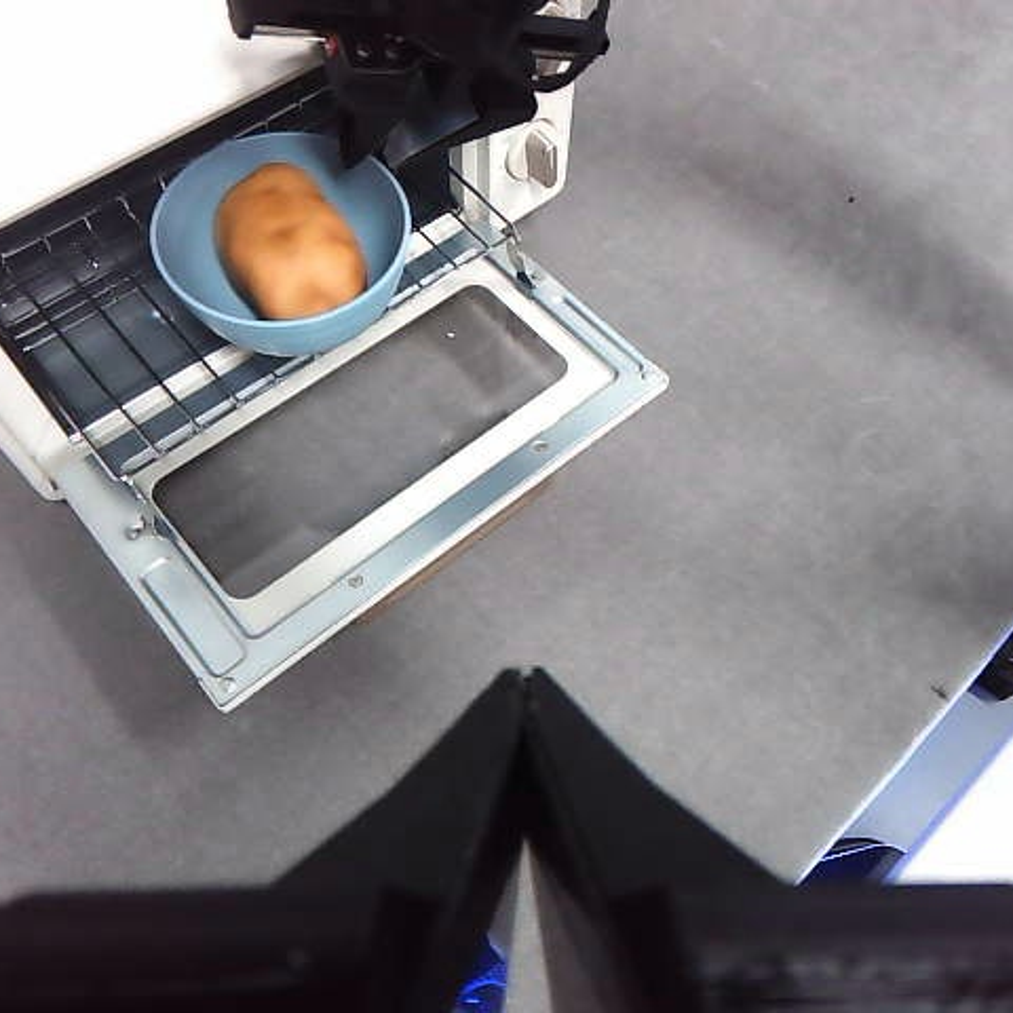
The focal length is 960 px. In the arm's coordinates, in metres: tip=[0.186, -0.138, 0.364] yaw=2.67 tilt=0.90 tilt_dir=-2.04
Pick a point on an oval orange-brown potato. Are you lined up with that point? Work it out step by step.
Oval orange-brown potato: at (288, 239)
Where the gripper would land if lowered straight down: (524, 985)
Error right in the picture ≈ -0.109 m
Error up in the picture ≈ 0.300 m
Picture right, in the arm's axes = (cos(yaw), sin(yaw)) = (cos(2.67), sin(2.67)) = (-0.891, 0.454)
Picture up, in the arm's axes = (-sin(yaw), cos(yaw)) = (-0.454, -0.891)
Move = error right × picture right + error up × picture up = -0.109 × (-0.891, 0.454) + 0.300 × (-0.454, -0.891) = (-0.039, -0.317) m
Target = tip + move = (0.186, -0.138) + (-0.039, -0.317) = (0.147, -0.455) m
Length of the move = √((-0.039)² + (-0.317)²) = 0.319 m
Lined up (within 0.02 m)? 0.319 ≥ 0.02, so no
